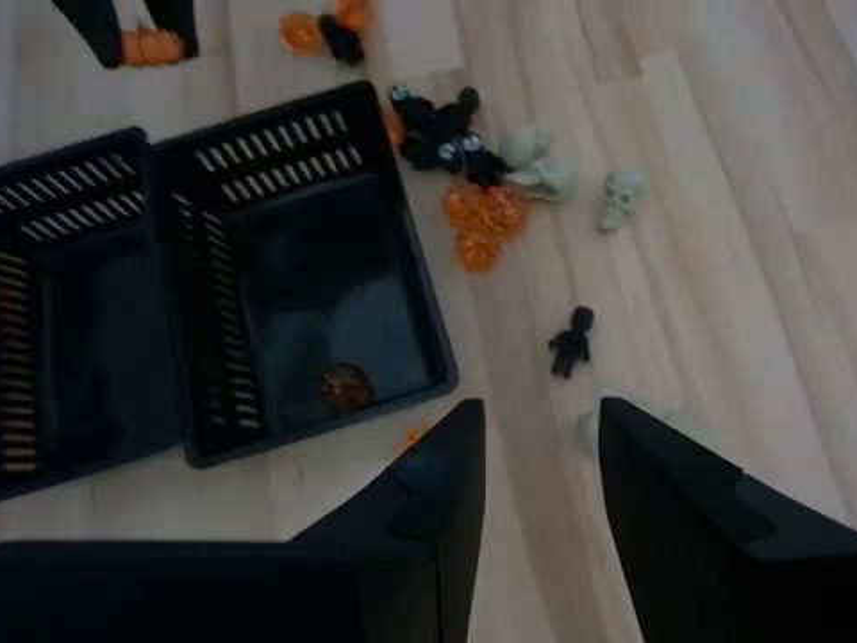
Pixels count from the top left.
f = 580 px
Operator: Which is the closer of the skull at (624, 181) and the translucent orange bead-like pumpkin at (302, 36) to the gripper's fingertips?
Robot: the skull
Operator: which direction does the black spider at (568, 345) need to go to line up with the gripper, right or left as seen in the picture?
Robot: left
Operator: To reach the black spider in this image, which way should the skull go vertically?
Robot: down
